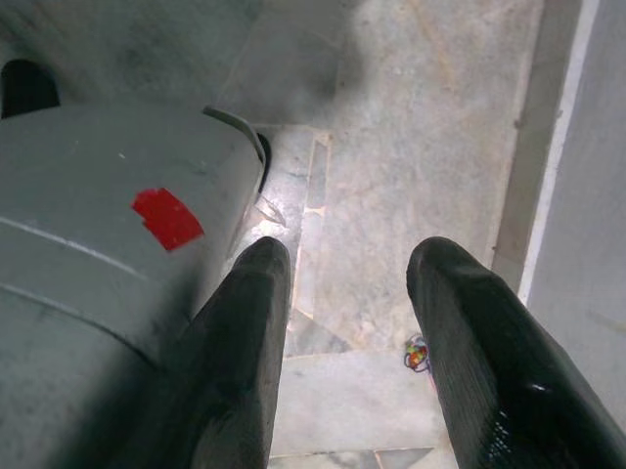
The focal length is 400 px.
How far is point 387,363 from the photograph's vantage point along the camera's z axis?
2.299 ft

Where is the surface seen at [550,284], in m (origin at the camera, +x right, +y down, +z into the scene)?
(0.320, 0.070, 0.540)

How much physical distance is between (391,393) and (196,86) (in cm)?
60.4

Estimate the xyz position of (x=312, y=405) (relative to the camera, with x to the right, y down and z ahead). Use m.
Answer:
(-0.003, 0.309, 0.710)

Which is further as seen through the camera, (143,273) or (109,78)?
(109,78)

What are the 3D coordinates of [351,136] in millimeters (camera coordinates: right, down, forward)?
(56, -144, 594)

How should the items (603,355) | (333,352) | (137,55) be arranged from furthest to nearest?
(333,352) > (137,55) > (603,355)

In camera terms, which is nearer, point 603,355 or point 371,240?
point 603,355

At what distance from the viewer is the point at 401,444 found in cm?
75.7

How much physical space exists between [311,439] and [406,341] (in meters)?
0.254

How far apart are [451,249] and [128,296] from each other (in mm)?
75

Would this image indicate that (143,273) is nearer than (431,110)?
Yes

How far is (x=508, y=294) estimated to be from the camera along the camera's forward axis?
0.070 metres

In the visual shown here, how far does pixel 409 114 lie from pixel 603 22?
0.789 ft

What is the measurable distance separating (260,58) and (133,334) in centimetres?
54.2

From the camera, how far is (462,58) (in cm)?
57.1

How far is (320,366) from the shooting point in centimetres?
68.8

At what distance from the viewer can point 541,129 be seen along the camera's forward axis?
546 mm

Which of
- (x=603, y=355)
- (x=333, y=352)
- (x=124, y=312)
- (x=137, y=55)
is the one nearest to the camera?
(x=124, y=312)

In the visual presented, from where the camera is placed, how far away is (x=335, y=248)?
638 mm

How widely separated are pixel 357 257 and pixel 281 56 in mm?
323

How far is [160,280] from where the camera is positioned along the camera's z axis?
99mm

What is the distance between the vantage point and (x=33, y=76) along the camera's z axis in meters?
0.553
